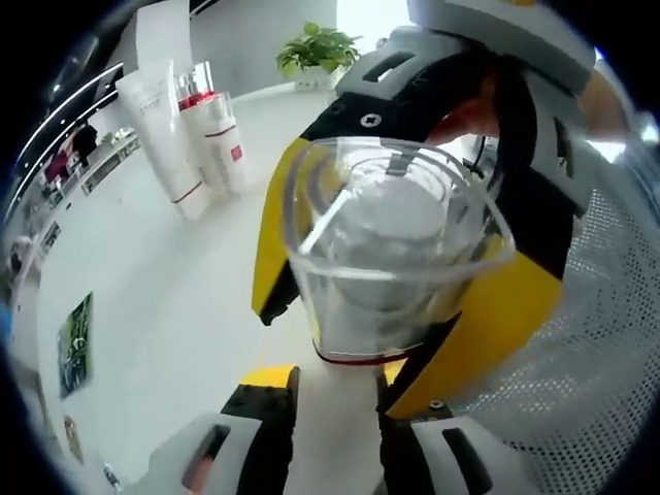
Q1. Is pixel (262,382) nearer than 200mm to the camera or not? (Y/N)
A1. Y.

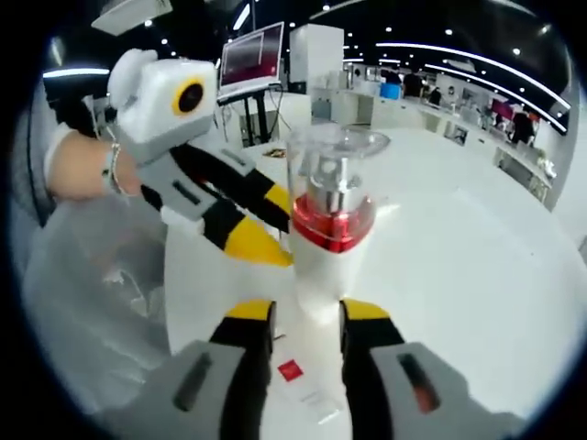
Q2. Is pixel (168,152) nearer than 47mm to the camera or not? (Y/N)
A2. N.

